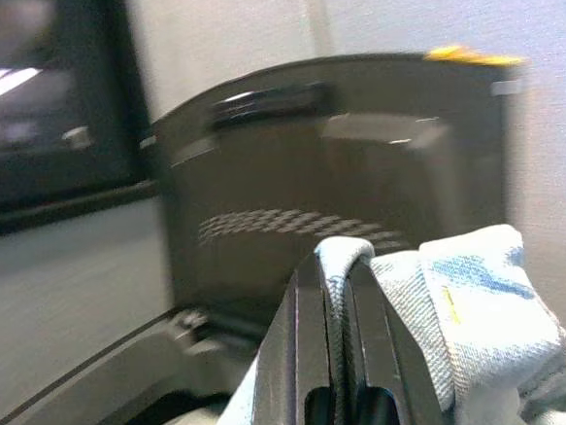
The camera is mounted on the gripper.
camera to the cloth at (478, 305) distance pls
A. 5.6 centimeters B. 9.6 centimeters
B.
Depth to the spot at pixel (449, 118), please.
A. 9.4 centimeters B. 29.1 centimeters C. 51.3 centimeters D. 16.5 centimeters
B.
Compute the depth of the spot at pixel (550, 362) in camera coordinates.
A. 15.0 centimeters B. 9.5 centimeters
B.
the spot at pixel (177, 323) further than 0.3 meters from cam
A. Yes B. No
A.
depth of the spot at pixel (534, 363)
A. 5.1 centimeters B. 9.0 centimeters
B.
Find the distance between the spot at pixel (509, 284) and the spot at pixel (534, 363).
1.9 centimeters
